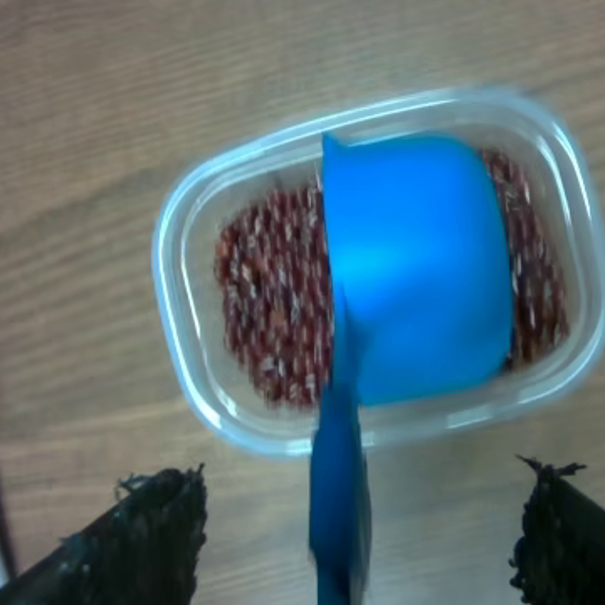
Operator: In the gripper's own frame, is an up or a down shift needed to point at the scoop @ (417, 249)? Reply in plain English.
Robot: To aim directly at the scoop @ (417, 249), the end effector must shift, in its own frame, up.
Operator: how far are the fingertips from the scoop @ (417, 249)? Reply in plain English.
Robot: The gap from the gripper tips to the scoop @ (417, 249) is around 68 mm.
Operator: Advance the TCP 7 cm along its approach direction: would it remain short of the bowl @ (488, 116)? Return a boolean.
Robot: true
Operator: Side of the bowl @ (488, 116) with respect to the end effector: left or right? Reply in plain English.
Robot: From the hand's current position, the bowl @ (488, 116) is to the right.
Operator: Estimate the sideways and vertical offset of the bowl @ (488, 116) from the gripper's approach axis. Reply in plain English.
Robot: The in-plane displacement from the gripper axis to the bowl @ (488, 116) amounts to 41 mm right and 50 mm up.
